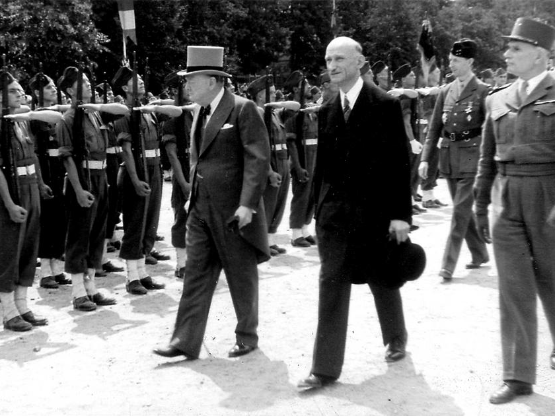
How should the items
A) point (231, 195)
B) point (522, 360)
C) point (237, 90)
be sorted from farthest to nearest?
point (237, 90)
point (231, 195)
point (522, 360)

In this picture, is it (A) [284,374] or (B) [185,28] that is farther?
(B) [185,28]

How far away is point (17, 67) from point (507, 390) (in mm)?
18901

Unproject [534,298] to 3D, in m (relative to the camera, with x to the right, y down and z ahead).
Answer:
(1.57, 0.56, 4.85)

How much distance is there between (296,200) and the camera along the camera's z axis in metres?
10.6

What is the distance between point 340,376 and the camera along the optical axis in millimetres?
5202

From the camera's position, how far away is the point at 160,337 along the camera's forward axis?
20.7ft

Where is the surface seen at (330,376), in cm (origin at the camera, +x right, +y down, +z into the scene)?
(33, 107, 498)

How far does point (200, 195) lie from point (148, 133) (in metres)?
2.82

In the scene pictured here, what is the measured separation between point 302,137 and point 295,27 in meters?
27.8

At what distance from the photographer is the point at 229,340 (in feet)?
20.3

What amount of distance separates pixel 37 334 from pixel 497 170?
157 inches

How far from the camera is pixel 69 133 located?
24.7 ft

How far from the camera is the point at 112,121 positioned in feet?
27.8

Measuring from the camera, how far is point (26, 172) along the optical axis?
694cm

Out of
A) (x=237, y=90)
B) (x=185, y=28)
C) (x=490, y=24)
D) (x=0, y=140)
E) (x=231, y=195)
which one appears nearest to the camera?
(x=231, y=195)

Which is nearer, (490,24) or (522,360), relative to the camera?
(522,360)

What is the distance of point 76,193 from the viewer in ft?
24.3

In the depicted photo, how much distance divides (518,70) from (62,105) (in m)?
5.84

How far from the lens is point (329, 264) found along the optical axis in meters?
5.02

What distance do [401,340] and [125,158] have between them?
12.4 ft

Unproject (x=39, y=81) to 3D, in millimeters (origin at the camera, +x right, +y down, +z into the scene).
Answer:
(-2702, -1439, 8856)
